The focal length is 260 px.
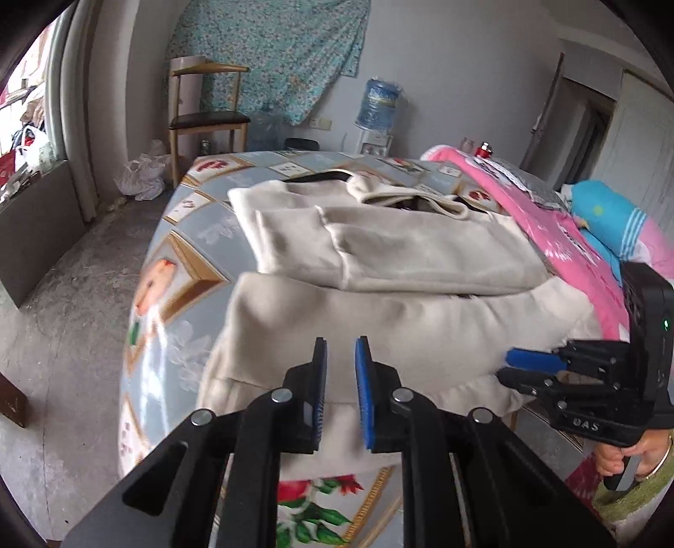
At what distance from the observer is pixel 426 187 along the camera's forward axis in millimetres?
538

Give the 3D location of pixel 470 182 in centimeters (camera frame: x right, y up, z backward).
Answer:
(37.4, 28.1, -61.7)

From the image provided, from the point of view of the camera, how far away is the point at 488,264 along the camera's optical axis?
31.0 cm

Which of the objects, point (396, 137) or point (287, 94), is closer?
point (287, 94)

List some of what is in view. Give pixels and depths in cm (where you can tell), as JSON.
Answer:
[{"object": "beige garment", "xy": [396, 270], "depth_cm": 25.1}, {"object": "blue pillow", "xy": [611, 219]}, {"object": "pink blanket", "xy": [565, 236]}, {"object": "water bottle", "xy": [381, 103]}, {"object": "bed", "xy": [190, 236], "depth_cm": 26.0}]

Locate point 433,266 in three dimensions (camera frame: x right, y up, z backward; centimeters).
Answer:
(10.9, 1.9, -27.8)

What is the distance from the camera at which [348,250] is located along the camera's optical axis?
0.823 feet

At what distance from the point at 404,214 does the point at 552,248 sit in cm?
43.6

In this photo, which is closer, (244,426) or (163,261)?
(244,426)

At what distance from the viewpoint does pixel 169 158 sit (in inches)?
46.49

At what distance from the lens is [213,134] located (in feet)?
4.817

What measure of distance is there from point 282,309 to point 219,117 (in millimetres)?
1349

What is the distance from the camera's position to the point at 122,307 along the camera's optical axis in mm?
659

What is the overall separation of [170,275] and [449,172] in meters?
0.726

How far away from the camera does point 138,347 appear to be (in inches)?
6.70

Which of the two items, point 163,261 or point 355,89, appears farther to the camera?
point 355,89

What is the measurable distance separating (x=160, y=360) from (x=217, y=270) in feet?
0.337

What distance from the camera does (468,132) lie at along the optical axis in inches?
73.90
